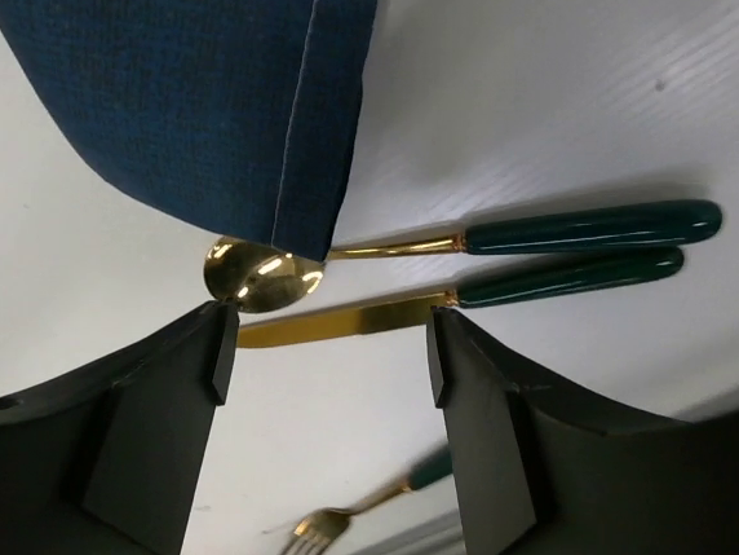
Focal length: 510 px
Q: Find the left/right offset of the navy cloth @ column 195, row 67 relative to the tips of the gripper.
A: 4.3 cm to the left.
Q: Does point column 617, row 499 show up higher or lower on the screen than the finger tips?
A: Lower.
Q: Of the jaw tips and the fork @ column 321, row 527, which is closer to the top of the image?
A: The jaw tips.
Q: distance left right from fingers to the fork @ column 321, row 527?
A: 1.0 cm to the left.
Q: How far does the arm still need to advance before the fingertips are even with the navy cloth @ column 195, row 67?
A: 6.6 cm.
